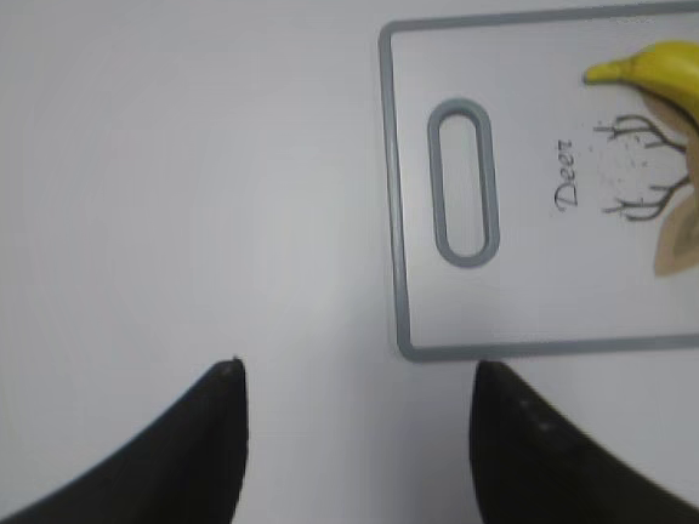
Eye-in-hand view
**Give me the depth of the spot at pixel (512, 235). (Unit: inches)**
Approx. 14.8 inches

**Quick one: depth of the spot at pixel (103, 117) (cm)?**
Approx. 39.9 centimetres

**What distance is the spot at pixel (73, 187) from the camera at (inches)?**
Approx. 15.6 inches

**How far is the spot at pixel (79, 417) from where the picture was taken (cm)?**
Approx. 38.5 centimetres

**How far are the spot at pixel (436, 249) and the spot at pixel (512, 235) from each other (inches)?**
Approx. 1.9 inches

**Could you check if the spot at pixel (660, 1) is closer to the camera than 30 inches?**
Yes

